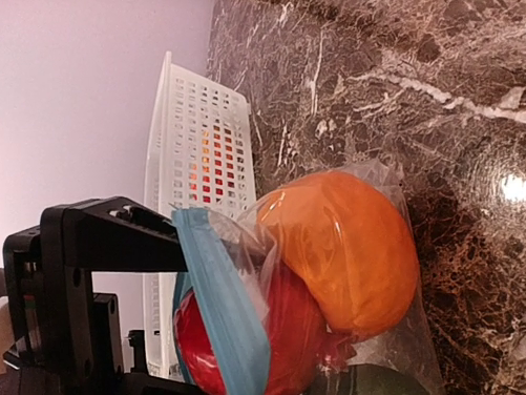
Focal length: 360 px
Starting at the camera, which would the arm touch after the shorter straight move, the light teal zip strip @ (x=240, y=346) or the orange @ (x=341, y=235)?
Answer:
the light teal zip strip
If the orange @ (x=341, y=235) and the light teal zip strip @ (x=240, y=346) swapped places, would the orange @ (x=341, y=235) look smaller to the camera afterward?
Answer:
no
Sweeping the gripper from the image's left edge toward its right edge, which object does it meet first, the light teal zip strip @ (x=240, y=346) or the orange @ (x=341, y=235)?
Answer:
the light teal zip strip
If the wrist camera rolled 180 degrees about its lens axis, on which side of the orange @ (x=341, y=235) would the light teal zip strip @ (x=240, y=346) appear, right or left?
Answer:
right
